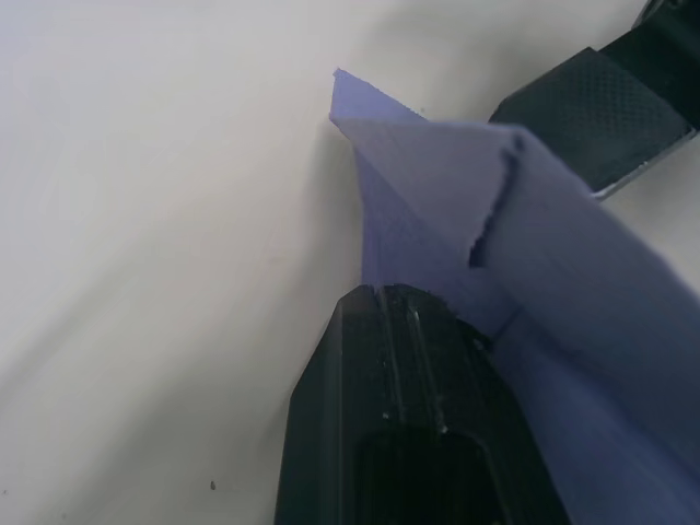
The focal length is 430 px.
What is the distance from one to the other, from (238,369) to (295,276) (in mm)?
25

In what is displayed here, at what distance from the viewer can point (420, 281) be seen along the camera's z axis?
0.088 metres

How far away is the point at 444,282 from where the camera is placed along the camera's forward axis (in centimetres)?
8.5

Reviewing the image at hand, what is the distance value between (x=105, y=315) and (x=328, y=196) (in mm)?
59

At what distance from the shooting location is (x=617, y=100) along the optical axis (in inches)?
2.98

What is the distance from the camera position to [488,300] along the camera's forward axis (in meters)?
0.082

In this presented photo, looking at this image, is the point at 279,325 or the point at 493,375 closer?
the point at 493,375

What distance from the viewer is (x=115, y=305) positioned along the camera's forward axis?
0.317 ft

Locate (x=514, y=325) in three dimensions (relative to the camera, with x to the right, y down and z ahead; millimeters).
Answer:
(31, 12, 81)

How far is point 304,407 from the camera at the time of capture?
6.5cm

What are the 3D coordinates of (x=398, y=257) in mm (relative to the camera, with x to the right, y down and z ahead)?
(10, -1, 91)

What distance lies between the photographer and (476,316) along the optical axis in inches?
3.27

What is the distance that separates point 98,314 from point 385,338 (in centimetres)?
6.8

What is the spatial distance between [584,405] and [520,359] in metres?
0.013

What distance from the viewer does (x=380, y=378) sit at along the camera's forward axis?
0.060 m

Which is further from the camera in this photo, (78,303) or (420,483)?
(78,303)

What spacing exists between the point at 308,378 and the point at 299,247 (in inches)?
1.69

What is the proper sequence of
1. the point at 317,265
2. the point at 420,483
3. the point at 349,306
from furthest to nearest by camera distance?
1. the point at 317,265
2. the point at 349,306
3. the point at 420,483

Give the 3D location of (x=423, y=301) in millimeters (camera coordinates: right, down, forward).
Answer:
(13, 7, 74)

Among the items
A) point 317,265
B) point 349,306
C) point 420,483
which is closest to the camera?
point 420,483

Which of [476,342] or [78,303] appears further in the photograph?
[78,303]

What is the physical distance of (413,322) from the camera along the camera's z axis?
2.74 inches

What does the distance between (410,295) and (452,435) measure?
0.086 feet
